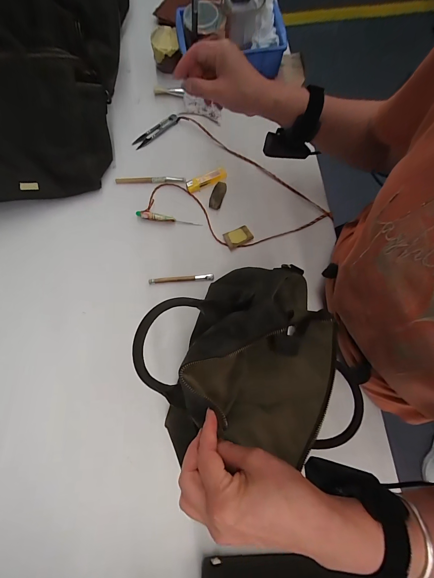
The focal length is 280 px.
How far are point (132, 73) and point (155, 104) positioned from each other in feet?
0.225

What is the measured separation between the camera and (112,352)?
0.458 meters

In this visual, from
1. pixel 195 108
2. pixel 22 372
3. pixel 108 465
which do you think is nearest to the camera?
pixel 108 465

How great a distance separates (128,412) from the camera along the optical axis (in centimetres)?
43.8

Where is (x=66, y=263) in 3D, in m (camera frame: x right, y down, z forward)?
(-0.262, -0.044, 0.479)

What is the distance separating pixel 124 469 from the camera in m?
0.418

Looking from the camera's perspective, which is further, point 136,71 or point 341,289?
point 136,71

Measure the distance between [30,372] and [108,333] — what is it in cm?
14.4

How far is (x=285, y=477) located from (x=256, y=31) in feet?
2.333

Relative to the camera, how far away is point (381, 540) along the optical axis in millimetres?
203

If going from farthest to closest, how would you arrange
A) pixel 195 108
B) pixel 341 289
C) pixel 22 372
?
pixel 195 108, pixel 22 372, pixel 341 289

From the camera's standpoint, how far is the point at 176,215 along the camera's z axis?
0.498 meters

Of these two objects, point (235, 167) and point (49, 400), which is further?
point (235, 167)

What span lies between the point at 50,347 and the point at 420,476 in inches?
55.69

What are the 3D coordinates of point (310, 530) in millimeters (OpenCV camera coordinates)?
(69, 178, 203)

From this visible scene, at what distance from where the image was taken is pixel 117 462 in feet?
1.380

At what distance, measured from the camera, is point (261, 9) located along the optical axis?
521mm

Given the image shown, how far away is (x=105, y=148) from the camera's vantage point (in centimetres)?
49.0

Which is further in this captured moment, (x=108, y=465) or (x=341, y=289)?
(x=108, y=465)

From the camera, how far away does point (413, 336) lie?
228mm

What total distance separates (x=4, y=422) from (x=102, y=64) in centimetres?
64.0

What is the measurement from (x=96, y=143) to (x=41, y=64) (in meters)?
0.118

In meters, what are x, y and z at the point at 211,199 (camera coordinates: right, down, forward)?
(-0.010, -0.165, 0.505)
